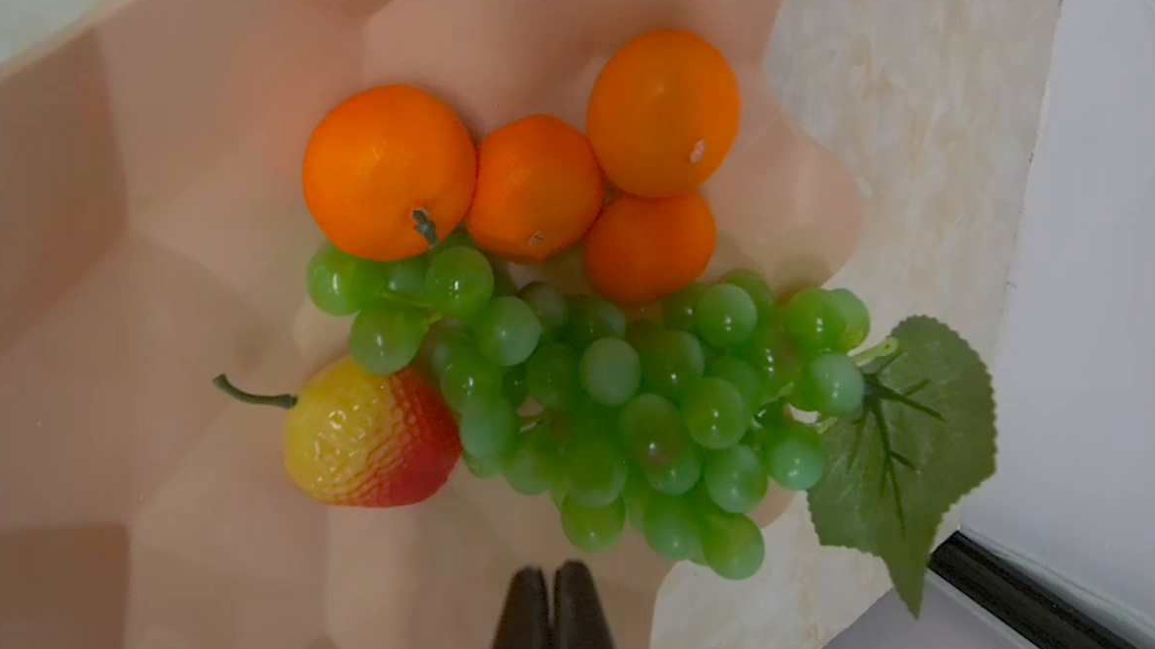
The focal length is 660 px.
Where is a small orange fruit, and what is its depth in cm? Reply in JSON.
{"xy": [666, 95], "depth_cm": 17.3}
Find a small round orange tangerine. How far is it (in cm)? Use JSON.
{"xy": [541, 177], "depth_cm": 18.2}
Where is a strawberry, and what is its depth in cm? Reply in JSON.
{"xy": [371, 432], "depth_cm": 17.8}
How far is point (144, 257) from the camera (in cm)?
14.9
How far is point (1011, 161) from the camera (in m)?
0.434
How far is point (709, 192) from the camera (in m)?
0.219
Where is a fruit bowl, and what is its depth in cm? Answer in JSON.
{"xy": [180, 632], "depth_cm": 16.4}
